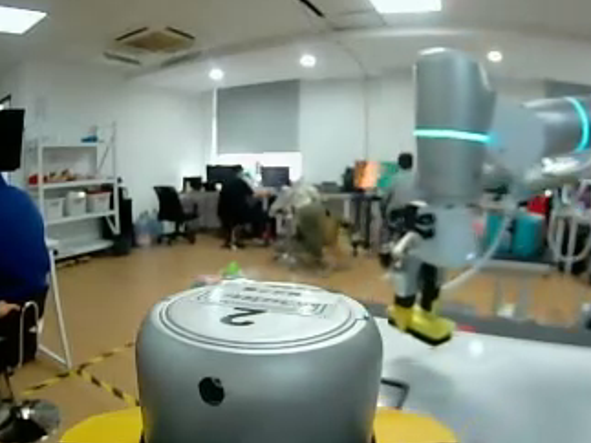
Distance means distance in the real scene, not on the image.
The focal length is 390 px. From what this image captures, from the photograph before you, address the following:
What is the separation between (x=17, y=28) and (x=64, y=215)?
2.308 m

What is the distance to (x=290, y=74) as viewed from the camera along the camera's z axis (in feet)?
17.360

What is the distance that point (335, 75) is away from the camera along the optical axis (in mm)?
5213

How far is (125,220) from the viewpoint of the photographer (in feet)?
16.098

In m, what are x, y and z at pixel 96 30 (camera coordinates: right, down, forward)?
(-2.011, -2.029, 3.284)

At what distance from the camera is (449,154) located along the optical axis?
0.452 metres

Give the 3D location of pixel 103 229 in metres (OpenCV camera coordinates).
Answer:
(-2.527, 0.086, 4.681)

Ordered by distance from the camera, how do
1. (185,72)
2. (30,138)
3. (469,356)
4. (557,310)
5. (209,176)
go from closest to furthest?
1. (469,356)
2. (557,310)
3. (30,138)
4. (185,72)
5. (209,176)

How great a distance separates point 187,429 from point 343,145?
17.684 feet

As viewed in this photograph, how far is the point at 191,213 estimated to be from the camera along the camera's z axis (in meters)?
5.615

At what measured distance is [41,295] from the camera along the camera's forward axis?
1.226 m

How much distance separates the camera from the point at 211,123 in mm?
6005

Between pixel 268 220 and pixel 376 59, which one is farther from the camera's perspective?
pixel 268 220

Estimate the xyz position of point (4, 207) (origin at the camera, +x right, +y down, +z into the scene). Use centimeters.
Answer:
(-103.7, -6.6, 110.6)

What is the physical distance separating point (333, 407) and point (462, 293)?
3.407m

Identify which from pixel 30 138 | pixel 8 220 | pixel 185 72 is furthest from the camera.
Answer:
pixel 185 72

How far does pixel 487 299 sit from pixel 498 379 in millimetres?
2776

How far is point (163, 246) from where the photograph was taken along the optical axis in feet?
16.599

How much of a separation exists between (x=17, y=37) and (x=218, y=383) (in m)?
4.489

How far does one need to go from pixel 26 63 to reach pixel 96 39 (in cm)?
108.5

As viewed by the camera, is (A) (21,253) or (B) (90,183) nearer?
(A) (21,253)

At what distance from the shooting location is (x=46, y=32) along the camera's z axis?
3029 millimetres

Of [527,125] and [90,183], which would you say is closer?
[527,125]
